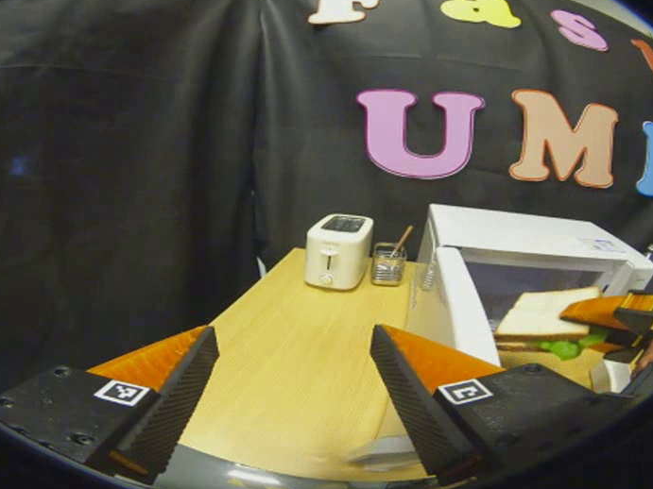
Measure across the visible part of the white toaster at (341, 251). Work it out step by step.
Actual span ~ 13.4 cm
Edges: (306, 248), (368, 254)
Span in the image = sqrt((368 - 306)**2 + (254 - 248)**2) = 62 px
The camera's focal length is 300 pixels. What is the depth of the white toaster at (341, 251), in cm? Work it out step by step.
Distance = focal length * actual span / span in the image = 300 * 13.4 / 62 = 64.8 cm
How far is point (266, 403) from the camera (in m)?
0.33
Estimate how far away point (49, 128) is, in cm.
32.8
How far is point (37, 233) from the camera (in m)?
0.33
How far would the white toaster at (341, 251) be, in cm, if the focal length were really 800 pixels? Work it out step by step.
Distance = focal length * actual span / span in the image = 800 * 13.4 / 62 = 172.9 cm
